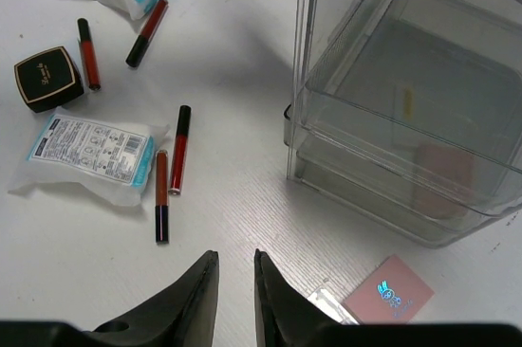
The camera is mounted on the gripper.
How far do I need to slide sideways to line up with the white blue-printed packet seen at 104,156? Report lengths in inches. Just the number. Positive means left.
+5.7

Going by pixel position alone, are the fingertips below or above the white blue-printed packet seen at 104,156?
below

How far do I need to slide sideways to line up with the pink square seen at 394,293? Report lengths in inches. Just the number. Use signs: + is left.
-5.6

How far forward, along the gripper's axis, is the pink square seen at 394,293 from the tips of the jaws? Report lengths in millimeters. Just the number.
87

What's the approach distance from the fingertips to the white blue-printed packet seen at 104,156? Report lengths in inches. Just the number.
8.1

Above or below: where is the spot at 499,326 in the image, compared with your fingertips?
below

